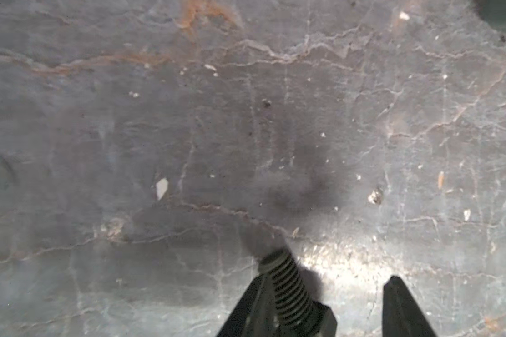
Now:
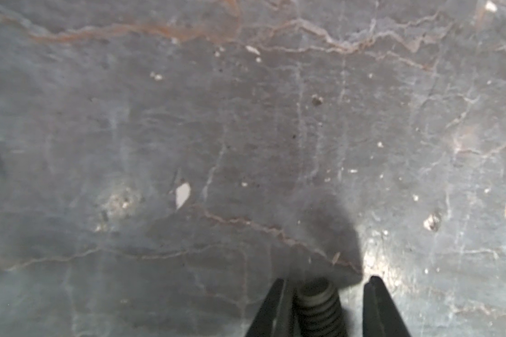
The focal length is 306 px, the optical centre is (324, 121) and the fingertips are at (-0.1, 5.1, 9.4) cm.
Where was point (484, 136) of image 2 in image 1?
[412, 121]
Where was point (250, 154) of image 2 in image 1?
[214, 151]
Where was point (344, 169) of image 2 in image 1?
[294, 157]
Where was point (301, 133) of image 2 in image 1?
[255, 131]
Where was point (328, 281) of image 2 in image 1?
[287, 251]
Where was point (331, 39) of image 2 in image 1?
[273, 53]
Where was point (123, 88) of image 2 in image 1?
[108, 106]
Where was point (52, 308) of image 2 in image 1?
[60, 289]
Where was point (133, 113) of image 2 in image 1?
[117, 124]
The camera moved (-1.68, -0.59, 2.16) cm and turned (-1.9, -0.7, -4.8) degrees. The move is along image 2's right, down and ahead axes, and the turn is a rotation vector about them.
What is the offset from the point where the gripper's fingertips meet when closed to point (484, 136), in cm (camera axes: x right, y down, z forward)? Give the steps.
Match in image 1: (412, 121)
Lens distortion: small
Without the rotation = (412, 121) rotated by (1.9, 0.7, 4.8) degrees = (416, 118)
Disparity in x = 416 − 484 = -68 px
Pixels from centre = 416 − 324 = 92 px
Depth = (focal length × move right − pixels from centre × move ahead) / disparity = (306 × (-1.68) − 92 × 2.16) / (-68) = (-514.08 − 198.72) / (-68) = -712.8 / (-68) = 10.5 cm
Right of the camera = (x − centre x) × depth / focal length = (484 − 324) × 10.5 / 306 = 5.5 cm
Down from the camera = (y − centre y) × depth / focal length = (136 − 121) × 10.5 / 306 = 0.5 cm
From the fingertips = (right, down, depth) − fingertips = (5.5, 0.5, 10.5) − (-0.1, 5.1, 9.4) = (5.6, -4.6, 1.1) cm
Between the fingers? no
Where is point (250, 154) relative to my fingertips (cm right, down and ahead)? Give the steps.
Match in image 1: (214, 151)
Lens distortion: small
Without the rotation = (214, 151) rotated by (1.9, 0.7, 4.8) degrees = (217, 132)
Disparity in x = 217 − 250 = -33 px
Pixels from centre = 217 − 324 = -107 px
Depth = (focal length × move right − pixels from centre × move ahead) / disparity = (306 × (-1.68) − (-107) × 2.16) / (-33) = (-514.08 − (-231.12)) / (-33) = -282.96 / (-33) = 8.6 cm
Right of the camera = (x − centre x) × depth / focal length = (250 − 324) × 8.6 / 306 = -2.1 cm
Down from the camera = (y − centre y) × depth / focal length = (154 − 121) × 8.6 / 306 = 0.9 cm
From the fingertips = (right, down, depth) − fingertips = (-2.1, 0.9, 8.6) − (-0.1, 5.1, 9.4) = (-2.0, -4.2, -0.8) cm
Between the fingers? no
